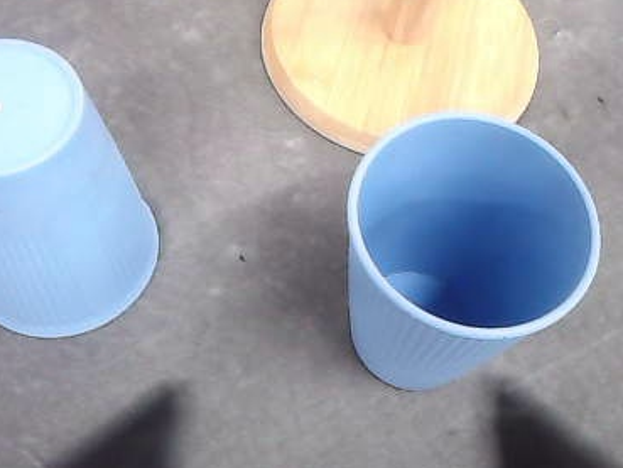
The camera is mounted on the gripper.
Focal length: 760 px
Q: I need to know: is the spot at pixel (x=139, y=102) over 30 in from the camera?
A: no
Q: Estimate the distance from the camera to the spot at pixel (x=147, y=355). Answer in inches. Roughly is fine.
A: 13 in
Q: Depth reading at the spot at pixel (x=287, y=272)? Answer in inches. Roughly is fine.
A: 14 in
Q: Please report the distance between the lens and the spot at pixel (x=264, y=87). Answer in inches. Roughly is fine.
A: 16 in
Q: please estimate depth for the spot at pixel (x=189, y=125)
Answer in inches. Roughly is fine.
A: 15 in
